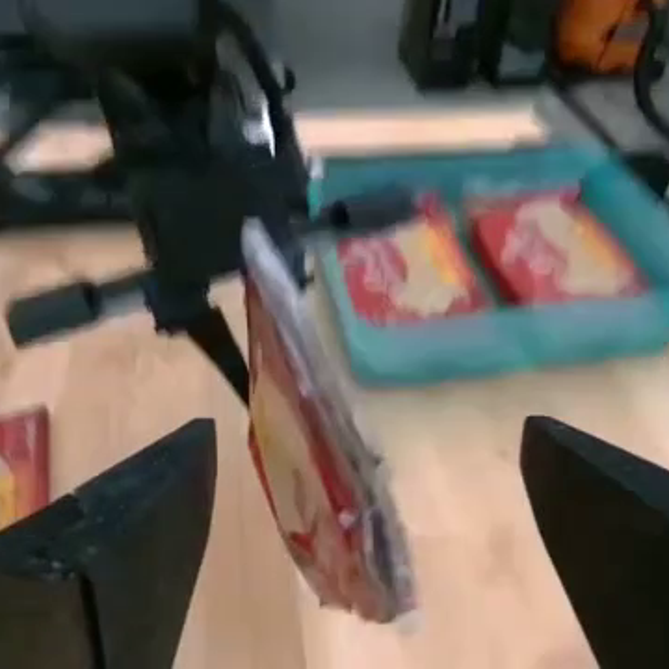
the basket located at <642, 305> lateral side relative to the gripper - right
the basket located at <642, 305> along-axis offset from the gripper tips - 0.268 m
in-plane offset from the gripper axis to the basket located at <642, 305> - right 0.201 m; down 0.059 m
